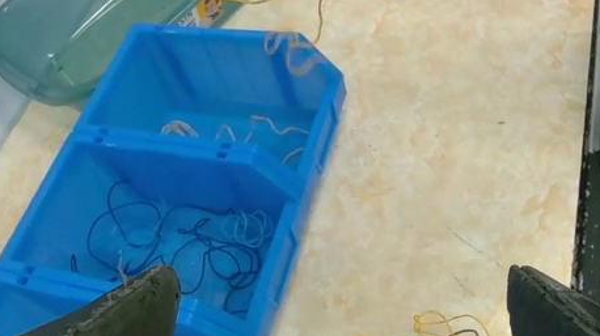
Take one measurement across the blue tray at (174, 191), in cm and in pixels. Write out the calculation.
Actual size ≈ 25.0 cm
Edges: (27, 210), (280, 301)
Size in the image = sqrt((280 - 27)^2 + (301 - 210)^2) = 269 px
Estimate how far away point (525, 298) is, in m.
0.13
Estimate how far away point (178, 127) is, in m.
0.69
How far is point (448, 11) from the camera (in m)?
0.72
